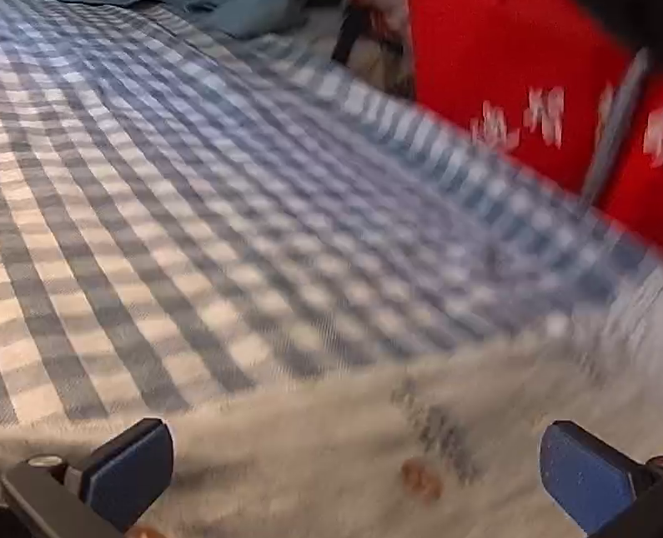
Roughly how far is pixel (482, 160) from pixel (603, 297) in the actual scene? Answer: My estimate is 0.175 metres.
how far apart pixel (233, 171) and pixel (197, 427) Answer: The distance is about 0.256 metres.
Depth of pixel (343, 1) from the viewer? Answer: Roughly 0.993 metres.
What's the distance to pixel (233, 171) from the camera position? Answer: Somewhere near 0.419 metres.
Answer this for the image: pixel (482, 160) closer to the camera than pixel (417, 62)? Yes or no? Answer: yes
Estimate how far from the lens pixel (603, 297) is. Answer: The camera is 0.441 metres from pixel (603, 297).
